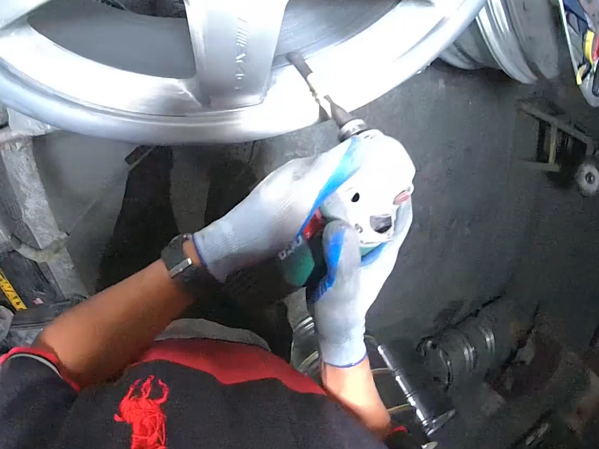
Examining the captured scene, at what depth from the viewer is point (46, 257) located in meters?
0.412

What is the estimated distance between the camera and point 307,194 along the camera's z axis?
24.4 centimetres

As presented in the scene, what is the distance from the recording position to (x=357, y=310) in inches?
11.87

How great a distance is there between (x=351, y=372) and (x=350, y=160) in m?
0.227

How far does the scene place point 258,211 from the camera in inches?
10.25

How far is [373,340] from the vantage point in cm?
161.9

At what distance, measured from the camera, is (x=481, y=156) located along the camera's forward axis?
1502mm

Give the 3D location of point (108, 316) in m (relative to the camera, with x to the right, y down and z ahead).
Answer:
(-0.161, 0.083, 0.240)

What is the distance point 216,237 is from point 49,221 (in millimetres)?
1141

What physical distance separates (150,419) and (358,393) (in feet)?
0.790

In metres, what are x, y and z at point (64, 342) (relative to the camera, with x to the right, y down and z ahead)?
(-0.205, 0.114, 0.225)

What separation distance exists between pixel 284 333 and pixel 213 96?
0.397m

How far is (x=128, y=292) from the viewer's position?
25.0 cm

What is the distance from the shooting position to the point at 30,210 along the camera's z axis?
3.076 feet

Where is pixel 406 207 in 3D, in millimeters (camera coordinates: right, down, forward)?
(99, -14, 291)

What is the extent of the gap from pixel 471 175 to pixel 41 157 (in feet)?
6.340

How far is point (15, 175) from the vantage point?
85.6 cm
